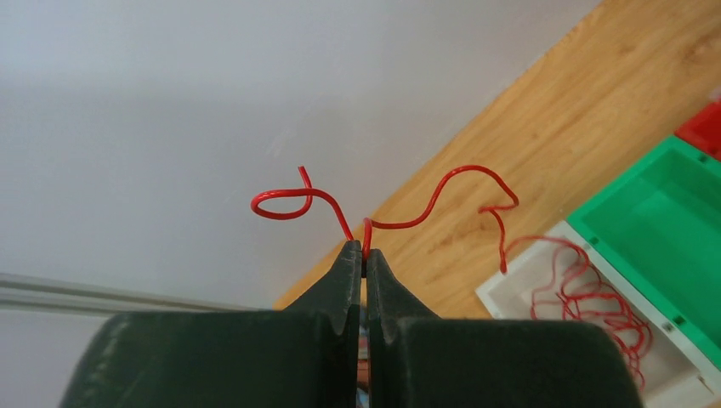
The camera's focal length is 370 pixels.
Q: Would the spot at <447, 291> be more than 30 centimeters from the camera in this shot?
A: yes
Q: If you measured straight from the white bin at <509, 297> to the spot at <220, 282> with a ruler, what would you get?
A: 46.1 centimeters
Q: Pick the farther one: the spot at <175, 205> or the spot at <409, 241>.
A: the spot at <409, 241>
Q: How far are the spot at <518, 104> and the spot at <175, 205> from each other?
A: 49.8 centimeters
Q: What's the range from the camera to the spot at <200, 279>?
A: 59.8 centimeters
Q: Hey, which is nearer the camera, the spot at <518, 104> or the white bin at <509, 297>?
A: the white bin at <509, 297>
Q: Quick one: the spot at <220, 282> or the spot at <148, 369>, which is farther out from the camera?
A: the spot at <220, 282>
